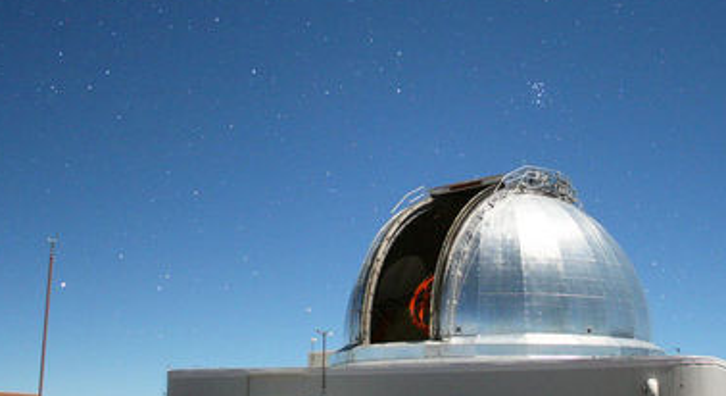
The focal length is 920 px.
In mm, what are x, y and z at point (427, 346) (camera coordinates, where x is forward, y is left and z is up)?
(27537, -1953, -4501)

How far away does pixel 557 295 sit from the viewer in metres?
27.9

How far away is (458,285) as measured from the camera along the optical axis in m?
28.1

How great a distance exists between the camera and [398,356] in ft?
92.5

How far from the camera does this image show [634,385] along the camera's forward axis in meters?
23.3

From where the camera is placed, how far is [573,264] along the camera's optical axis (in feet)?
94.0

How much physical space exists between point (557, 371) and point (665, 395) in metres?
2.82

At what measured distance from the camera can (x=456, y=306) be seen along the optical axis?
2793 centimetres

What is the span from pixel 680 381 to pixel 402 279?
42.5 feet

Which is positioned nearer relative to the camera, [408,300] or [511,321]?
[511,321]

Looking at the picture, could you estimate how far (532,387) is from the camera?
24.3 meters

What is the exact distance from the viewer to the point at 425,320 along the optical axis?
31.2m

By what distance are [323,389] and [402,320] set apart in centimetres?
569

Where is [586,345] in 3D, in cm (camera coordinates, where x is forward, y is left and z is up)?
(2721, -676, -445)

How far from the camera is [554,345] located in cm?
2692

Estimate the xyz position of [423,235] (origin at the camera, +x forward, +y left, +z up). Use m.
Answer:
(34.84, -2.32, -1.44)

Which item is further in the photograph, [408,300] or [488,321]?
[408,300]

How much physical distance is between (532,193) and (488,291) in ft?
18.4

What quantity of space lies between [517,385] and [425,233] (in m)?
11.2

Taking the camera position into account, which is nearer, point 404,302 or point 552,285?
point 552,285

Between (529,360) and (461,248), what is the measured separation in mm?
5158
